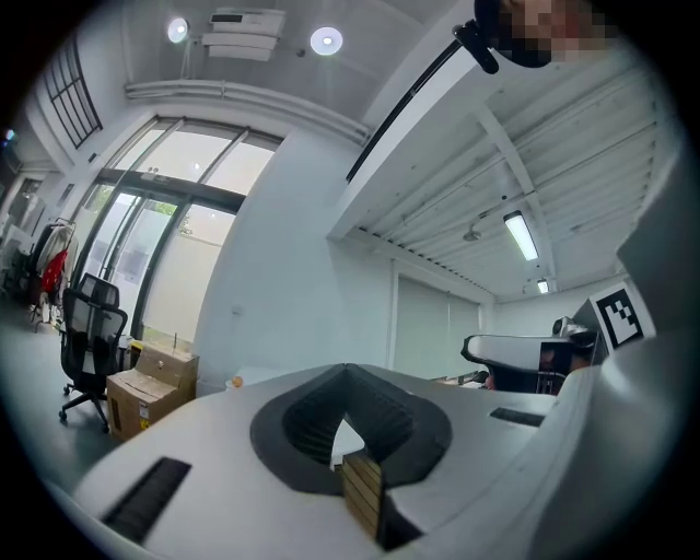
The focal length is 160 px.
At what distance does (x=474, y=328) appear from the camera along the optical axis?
150.36 inches

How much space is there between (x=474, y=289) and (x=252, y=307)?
15.498 ft

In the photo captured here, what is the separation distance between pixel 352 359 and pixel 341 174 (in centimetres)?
295.0

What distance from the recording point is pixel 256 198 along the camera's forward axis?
6.128 feet

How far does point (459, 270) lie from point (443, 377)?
2280mm

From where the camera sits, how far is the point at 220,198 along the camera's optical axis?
1863 millimetres

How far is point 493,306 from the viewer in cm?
426.7

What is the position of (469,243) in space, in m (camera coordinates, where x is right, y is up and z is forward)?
(1.849, 0.574, 2.210)

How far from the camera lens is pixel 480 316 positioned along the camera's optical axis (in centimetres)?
411.2

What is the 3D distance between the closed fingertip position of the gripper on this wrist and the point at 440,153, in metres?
1.725

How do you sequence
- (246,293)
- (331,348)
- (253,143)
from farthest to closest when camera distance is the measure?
(253,143) → (331,348) → (246,293)

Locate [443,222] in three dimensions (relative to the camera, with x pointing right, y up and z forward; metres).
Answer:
(1.213, 0.756, 1.928)

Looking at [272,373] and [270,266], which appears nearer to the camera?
[272,373]

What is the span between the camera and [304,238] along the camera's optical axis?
2.040 metres

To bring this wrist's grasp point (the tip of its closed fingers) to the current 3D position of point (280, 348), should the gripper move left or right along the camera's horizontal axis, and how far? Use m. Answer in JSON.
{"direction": "left", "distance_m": 0.754}

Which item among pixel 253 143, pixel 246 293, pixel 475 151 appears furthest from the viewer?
pixel 253 143

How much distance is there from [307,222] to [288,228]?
28.5 cm

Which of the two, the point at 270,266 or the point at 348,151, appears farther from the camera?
the point at 348,151

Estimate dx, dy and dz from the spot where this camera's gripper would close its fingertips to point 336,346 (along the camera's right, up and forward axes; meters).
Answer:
(-0.179, -0.735, 1.774)

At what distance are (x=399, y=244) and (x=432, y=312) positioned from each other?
1.591 m

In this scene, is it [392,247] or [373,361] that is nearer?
[373,361]

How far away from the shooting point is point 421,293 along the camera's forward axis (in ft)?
10.134

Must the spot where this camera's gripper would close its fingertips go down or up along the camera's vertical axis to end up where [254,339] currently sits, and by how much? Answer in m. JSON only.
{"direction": "down", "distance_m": 0.564}

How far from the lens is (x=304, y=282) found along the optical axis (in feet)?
6.252

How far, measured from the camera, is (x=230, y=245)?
160.8 centimetres

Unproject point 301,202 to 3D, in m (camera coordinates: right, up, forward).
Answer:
(-0.694, 1.091, 2.147)

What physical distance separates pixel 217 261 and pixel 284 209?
1.070 meters
